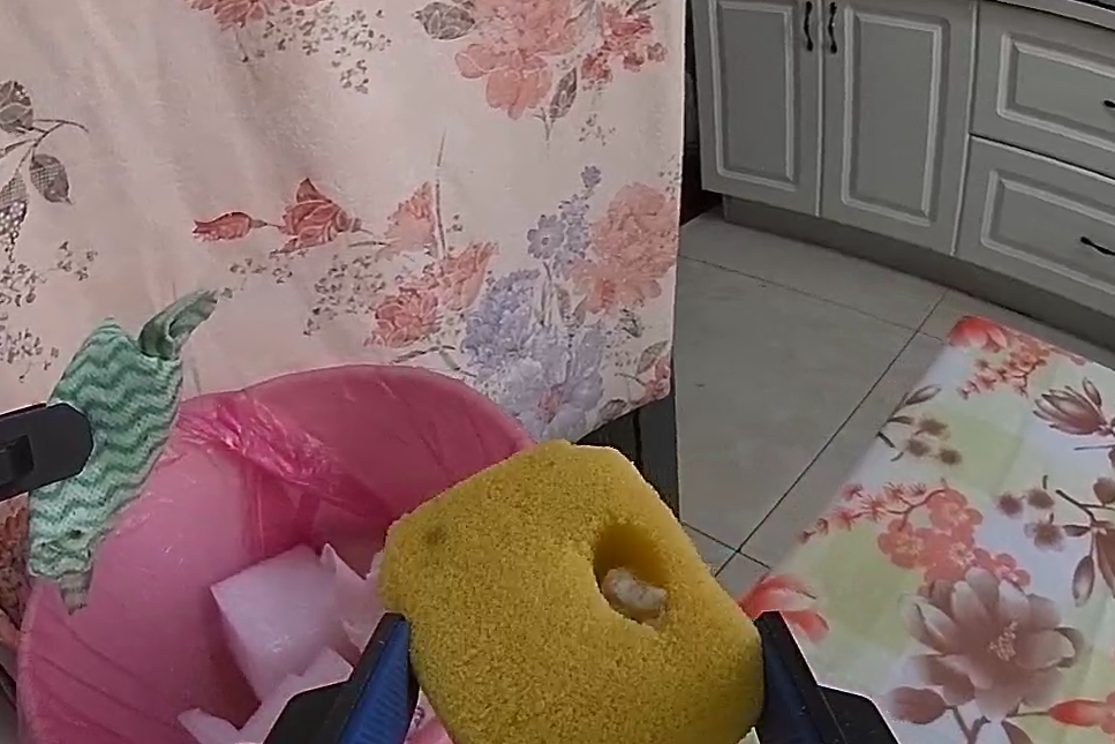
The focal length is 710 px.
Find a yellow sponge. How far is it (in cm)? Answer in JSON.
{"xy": [573, 706], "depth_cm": 10.4}
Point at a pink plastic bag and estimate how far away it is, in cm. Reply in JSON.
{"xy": [310, 457], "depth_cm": 35.1}
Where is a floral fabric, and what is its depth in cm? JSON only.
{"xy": [67, 14], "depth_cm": 22.8}
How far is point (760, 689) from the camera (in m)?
0.10
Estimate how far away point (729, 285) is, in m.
1.71
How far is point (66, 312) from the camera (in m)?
0.30
